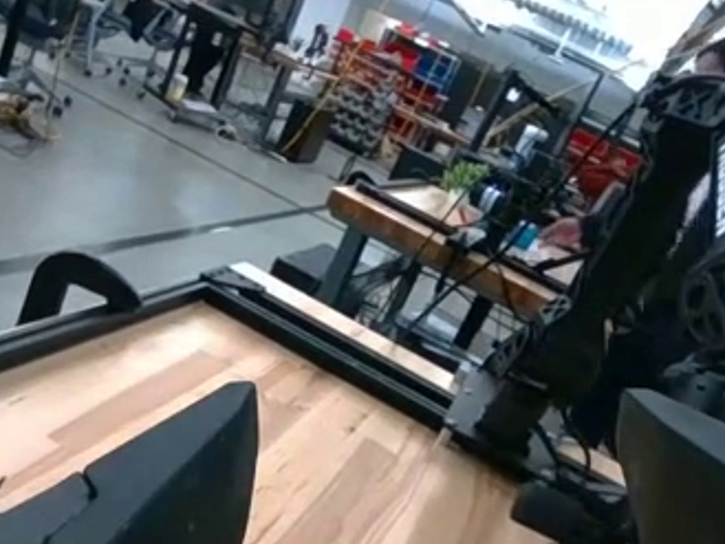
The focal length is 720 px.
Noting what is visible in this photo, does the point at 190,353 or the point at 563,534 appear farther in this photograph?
the point at 190,353

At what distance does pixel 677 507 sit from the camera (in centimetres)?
8.7

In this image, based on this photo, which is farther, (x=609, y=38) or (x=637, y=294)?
(x=609, y=38)

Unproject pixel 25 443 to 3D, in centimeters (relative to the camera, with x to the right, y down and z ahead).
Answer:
(-22.3, 11.4, 47.3)

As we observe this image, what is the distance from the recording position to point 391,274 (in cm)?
229.0

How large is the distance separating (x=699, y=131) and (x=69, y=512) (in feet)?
2.028

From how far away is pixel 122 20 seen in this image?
17.136 feet

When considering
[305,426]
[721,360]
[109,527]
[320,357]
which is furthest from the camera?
[320,357]

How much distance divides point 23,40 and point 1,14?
1.111 feet

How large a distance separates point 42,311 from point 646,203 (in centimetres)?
56.6

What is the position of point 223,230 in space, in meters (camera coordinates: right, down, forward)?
(-0.758, -0.226, 3.959)

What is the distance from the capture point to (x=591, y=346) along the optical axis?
0.685m

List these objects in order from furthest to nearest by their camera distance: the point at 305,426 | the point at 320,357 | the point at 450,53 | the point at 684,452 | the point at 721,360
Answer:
the point at 450,53
the point at 320,357
the point at 305,426
the point at 721,360
the point at 684,452

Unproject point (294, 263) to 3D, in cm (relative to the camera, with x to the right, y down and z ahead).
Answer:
(-22.0, -2.6, 233.5)

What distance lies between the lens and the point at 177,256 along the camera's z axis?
3.365m

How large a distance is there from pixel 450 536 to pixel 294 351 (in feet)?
0.943

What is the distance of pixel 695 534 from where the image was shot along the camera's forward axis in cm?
8.3

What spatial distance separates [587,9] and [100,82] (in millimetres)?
3547

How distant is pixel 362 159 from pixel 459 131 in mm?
704

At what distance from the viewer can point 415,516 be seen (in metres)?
0.584

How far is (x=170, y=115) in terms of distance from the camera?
18.009ft

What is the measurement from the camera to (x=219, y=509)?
0.086 meters

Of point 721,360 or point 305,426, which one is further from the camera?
point 305,426
